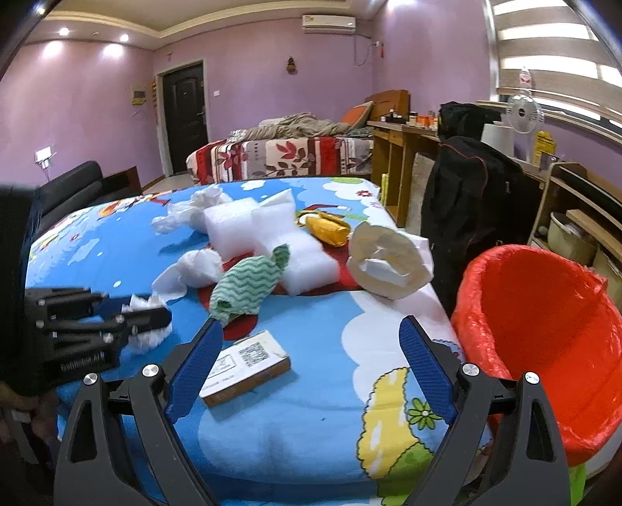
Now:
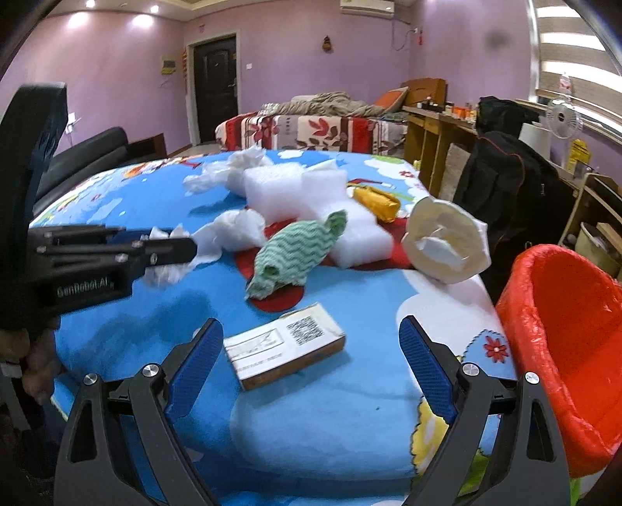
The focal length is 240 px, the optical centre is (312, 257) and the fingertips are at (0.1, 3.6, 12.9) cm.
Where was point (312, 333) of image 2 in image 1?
[260, 356]
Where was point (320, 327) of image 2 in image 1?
[267, 350]
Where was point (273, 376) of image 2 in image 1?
[229, 394]
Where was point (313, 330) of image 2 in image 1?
[261, 353]
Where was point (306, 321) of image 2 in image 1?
[255, 346]
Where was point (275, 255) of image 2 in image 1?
[227, 291]
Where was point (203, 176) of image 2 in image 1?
[169, 217]
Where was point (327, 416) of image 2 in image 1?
[278, 427]
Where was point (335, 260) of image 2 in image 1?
[286, 289]
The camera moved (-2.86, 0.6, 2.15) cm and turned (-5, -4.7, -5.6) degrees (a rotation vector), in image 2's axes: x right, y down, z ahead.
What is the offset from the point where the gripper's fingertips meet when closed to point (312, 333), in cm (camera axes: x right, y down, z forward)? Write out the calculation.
Same point in image 1: (260, 356)
Lens distortion: too large to triangulate
Depth by eye ~ 13.5 cm
Right of the camera = (x - centre x) * depth / focal length = (312 - 312) * 13.5 / 240 = 0.0 cm
Down from the camera = (y - centre y) * depth / focal length = (333 - 257) * 13.5 / 240 = 4.3 cm
Offset = (right, down, depth) - fingertips = (0.0, 4.3, 13.5) - (0.1, 3.6, 12.9) = (-0.1, 0.7, 0.6) cm
Between the fingers? yes
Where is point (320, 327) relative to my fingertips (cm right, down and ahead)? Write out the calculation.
Same point in image 1: (267, 350)
Lens distortion: too large to triangulate
Depth by eye ~ 13.9 cm
Right of the camera = (x - centre x) * depth / focal length = (320 - 312) * 13.9 / 240 = 0.5 cm
Down from the camera = (y - centre y) * depth / focal length = (327 - 257) * 13.9 / 240 = 4.1 cm
Offset = (right, down, depth) - fingertips = (0.5, 4.1, 13.9) - (0.1, 3.6, 12.9) = (0.4, 0.5, 1.0) cm
Between the fingers? maybe
